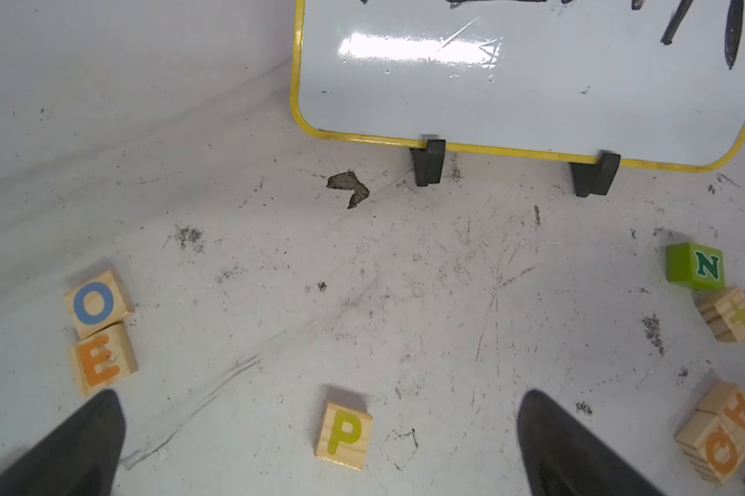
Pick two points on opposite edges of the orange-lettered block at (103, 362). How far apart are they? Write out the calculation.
Real size ≈ 3.0 cm
Edges: (91, 336), (114, 383)
Size in the image = √((114 − 91)² + (383 − 336)²) = 52 px
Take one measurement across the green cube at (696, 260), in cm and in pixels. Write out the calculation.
Real size ≈ 3.3 cm
Edges: (696, 244), (696, 289)
Size in the image = 289 − 244 = 45 px
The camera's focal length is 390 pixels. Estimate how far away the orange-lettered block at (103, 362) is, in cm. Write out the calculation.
Distance from the camera = focal length × real size ÷ size in the image = 390 × 3.0 ÷ 52 = 22.5 cm
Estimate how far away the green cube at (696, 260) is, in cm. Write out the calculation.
Distance from the camera = focal length × real size ÷ size in the image = 390 × 3.3 ÷ 45 = 28.6 cm
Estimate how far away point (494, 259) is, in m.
0.30
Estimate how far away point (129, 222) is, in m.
0.28
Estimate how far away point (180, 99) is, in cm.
30.5
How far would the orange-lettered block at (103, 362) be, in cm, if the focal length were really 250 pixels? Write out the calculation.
Distance from the camera = focal length × real size ÷ size in the image = 250 × 3.0 ÷ 52 = 14.4 cm
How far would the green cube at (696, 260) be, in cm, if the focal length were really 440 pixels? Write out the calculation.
Distance from the camera = focal length × real size ÷ size in the image = 440 × 3.3 ÷ 45 = 32.3 cm
